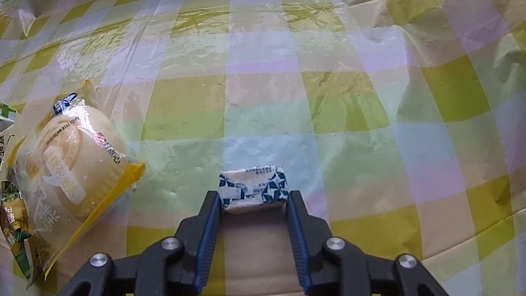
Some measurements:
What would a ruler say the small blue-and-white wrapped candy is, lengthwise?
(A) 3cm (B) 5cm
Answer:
A
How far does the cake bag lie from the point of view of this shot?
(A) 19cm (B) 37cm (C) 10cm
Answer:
C
